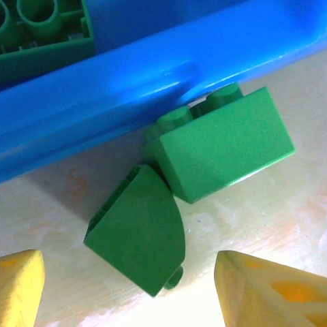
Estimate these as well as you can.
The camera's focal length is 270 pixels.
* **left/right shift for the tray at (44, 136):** 0.8 in to the left
